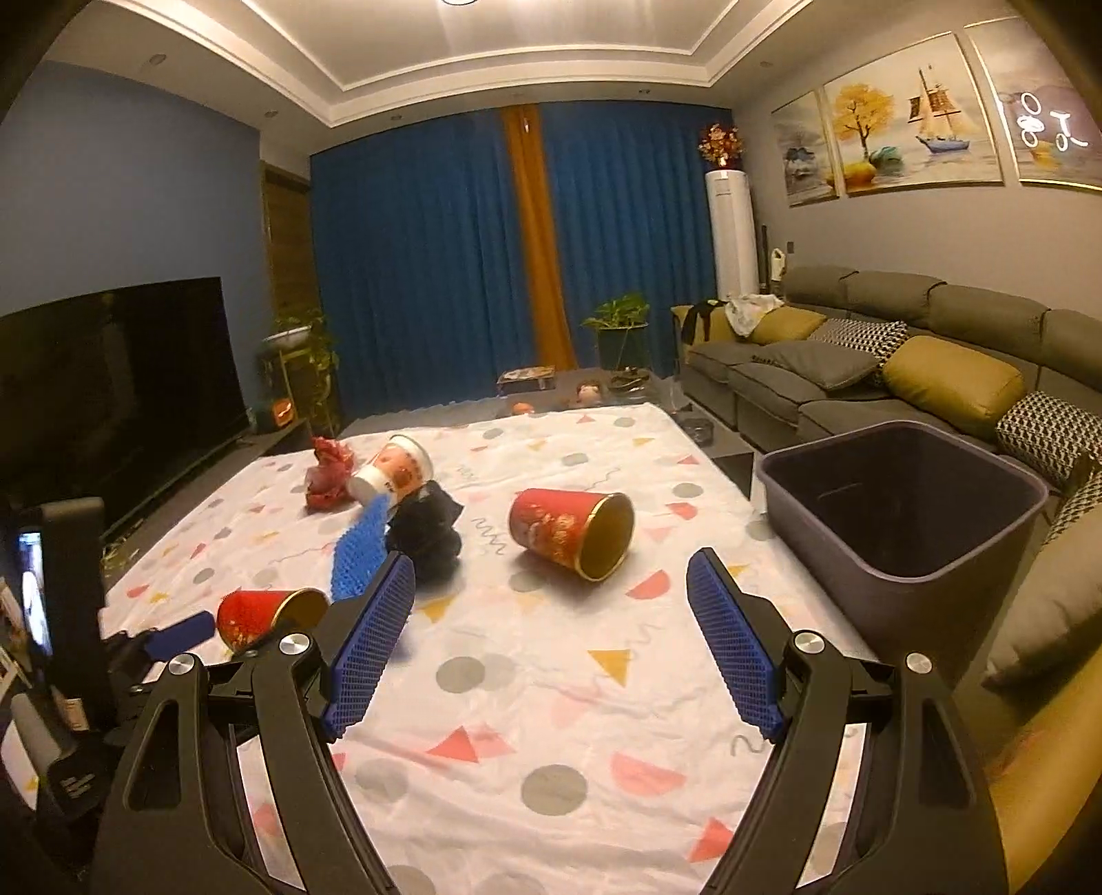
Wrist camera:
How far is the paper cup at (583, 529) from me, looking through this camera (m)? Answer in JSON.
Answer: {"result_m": 0.288}
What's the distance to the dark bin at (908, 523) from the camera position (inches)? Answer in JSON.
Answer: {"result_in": 13.8}
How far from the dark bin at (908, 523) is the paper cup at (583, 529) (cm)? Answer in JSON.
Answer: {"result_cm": 39.3}
